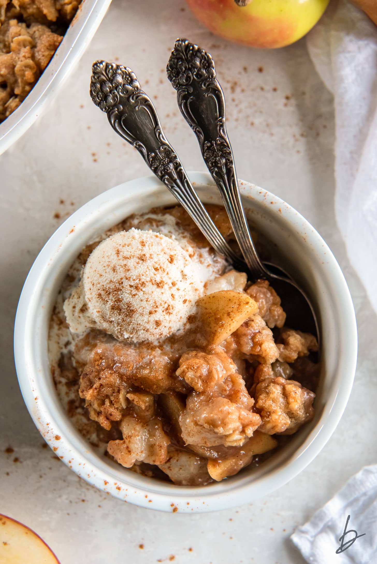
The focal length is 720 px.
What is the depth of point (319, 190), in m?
0.314
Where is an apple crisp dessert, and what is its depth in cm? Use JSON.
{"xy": [178, 352], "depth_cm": 26.1}
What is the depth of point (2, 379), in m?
0.309
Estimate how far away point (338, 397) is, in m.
0.254
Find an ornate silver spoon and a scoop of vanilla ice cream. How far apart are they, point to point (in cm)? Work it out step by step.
Ornate silver spoon: at (223, 167), depth: about 25.9 cm
Scoop of vanilla ice cream: at (135, 287), depth: about 25.7 cm
Difference across the image: about 5.3 cm
Depth difference = 25.9 - 25.7 = 0.2 cm
Total distance = sqrt(difference across the image^2 + depth difference^2) = sqrt(5.3^2 + 0.2^2) = 5.3 cm
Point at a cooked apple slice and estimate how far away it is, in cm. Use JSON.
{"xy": [241, 456], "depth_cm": 25.9}
